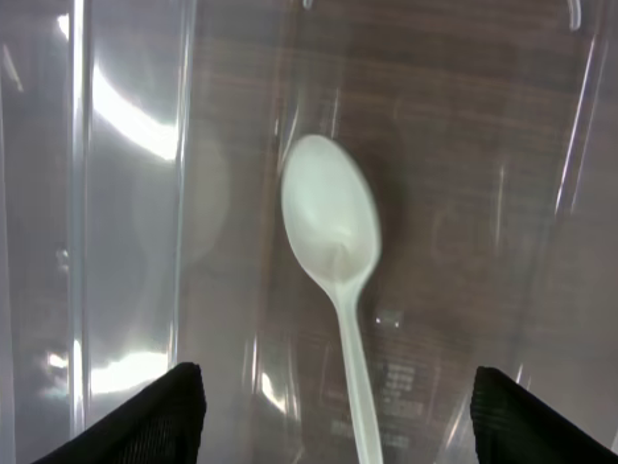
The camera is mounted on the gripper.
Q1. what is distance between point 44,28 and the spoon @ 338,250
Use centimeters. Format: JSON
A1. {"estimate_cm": 16}

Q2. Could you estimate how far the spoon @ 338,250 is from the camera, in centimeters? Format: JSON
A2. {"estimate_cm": 17}

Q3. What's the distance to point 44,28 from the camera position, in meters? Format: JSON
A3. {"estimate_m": 0.19}

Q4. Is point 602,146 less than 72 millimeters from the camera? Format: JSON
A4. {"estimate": false}

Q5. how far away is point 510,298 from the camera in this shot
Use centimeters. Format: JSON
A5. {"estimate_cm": 17}

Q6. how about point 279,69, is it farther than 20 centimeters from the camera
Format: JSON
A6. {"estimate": false}

